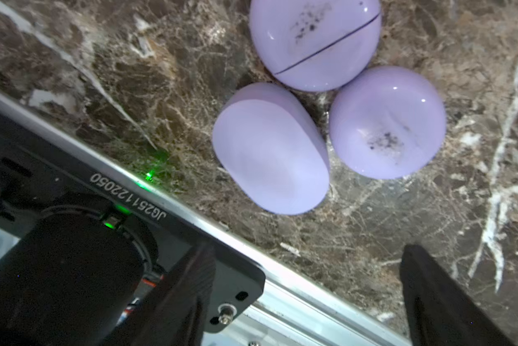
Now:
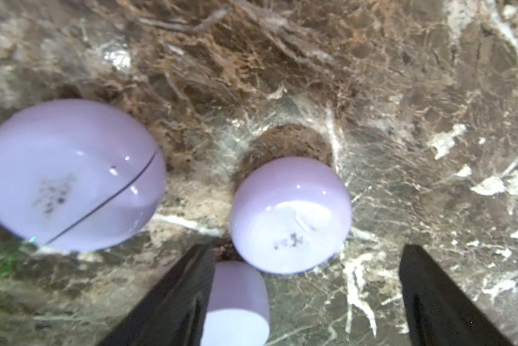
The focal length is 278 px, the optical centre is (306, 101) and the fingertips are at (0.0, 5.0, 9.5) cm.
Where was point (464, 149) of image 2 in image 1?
out of view
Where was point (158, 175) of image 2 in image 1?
[377, 33]
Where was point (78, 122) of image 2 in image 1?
out of view
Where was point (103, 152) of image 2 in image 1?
out of view
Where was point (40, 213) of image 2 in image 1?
[293, 37]
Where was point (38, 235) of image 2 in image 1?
[282, 60]
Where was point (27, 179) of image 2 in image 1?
[296, 0]
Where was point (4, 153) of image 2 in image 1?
out of view
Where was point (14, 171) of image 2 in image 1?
out of view
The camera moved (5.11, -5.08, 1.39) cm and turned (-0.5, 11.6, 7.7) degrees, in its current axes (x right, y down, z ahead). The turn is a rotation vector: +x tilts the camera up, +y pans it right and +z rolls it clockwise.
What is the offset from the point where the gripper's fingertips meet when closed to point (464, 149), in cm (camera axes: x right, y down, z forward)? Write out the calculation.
In image 1: out of view, so can't triangulate
Depth by eye ≈ 13.2 cm
Right of the camera ≈ 7.5 cm
Down from the camera ≈ 2.1 cm
Offset = (right, down, depth) - fingertips = (7.5, 2.1, 13.2) - (0.0, 5.0, 9.5) = (7.5, -2.9, 3.7) cm
If I closed now, would that point be between the fingertips? no
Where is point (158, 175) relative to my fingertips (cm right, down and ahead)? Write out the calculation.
In image 1: (377, 33)
Lens distortion: small
Without the rotation = (377, 33) rotated by (0.5, -11.6, -7.7) degrees = (310, 27)
Disparity in x = 310 - 158 = 152 px
Pixels from centre = 310 - 306 = 4 px
Depth = (focal length × move right - pixels from centre × move ahead) / disparity = (278 × 5.11 - 4 × 1.39) / 152 = (1420.58 - 5.56) / 152 = 1415.02 / 152 = 9.3 cm
Right of the camera ≈ -4.9 cm
Down from the camera ≈ 2.3 cm
Offset = (right, down, depth) - fingertips = (-4.9, 2.3, 9.3) - (0.0, 5.0, 9.5) = (-4.9, -2.7, -0.2) cm
If I closed now, would that point be between the fingertips? no
